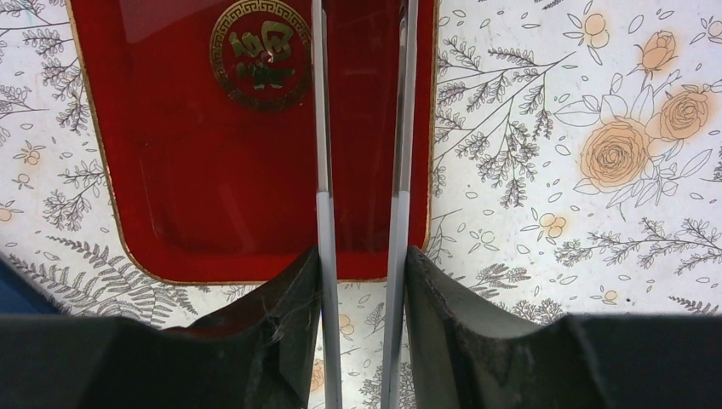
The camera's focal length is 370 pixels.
**Question:** find the forward offset of the red tray at x=206, y=131 from the fingertips along the gripper's pointing direction
Roughly is fine.
**Answer:** around 79 mm

**Question:** find the forward offset of the gold emblem at x=261, y=33 from the fingertips along the gripper's pointing direction
Roughly is fine.
**Answer:** around 106 mm

**Question:** how far sideways is the gold emblem at x=261, y=33 from the tool tip
Roughly is fine.
**Answer:** 51 mm left

**Question:** Is the red tray at x=206, y=131 further left than the gripper is?
**Answer:** yes

